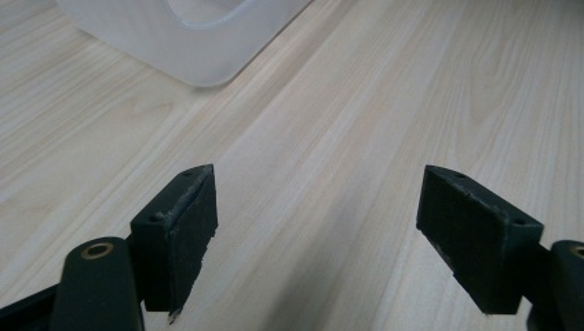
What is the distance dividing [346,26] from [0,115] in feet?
0.75

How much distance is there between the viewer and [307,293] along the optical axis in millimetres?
132

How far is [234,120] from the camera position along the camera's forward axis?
177mm

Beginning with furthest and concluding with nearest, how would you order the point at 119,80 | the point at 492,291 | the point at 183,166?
the point at 119,80 > the point at 183,166 > the point at 492,291

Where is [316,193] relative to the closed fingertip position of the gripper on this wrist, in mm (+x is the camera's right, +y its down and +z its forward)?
(3, 7, 44)

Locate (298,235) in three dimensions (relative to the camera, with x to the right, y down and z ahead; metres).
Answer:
(0.003, 0.034, 0.145)

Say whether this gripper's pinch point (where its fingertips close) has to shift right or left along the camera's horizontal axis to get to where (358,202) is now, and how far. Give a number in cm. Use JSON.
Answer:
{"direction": "right", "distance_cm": 2.5}

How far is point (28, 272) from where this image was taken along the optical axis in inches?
5.05

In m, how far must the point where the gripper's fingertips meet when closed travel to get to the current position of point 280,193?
0.05

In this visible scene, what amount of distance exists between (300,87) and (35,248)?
16.2 centimetres

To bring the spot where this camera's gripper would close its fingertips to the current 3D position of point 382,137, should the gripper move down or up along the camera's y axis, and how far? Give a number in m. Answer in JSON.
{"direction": "up", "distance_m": 0.025}

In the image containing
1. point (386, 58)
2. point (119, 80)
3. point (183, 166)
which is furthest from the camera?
point (386, 58)

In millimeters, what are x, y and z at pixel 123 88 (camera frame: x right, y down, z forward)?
(-104, -47, 183)

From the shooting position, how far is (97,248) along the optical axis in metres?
0.07

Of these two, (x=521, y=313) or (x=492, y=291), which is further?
(x=521, y=313)

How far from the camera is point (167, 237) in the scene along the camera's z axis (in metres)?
0.07

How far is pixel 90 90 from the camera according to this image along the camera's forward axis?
0.593 feet

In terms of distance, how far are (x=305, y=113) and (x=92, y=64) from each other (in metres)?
0.14

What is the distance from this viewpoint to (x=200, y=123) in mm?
175

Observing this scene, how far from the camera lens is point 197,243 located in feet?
0.27

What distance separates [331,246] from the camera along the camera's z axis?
0.472 feet

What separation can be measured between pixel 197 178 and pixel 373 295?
97mm

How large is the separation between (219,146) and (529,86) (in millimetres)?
221

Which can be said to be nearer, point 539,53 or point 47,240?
point 47,240

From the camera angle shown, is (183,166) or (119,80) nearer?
(183,166)

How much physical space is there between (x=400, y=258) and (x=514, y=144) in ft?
0.37

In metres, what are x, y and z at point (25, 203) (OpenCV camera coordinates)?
(-0.129, 0.018, 0.143)
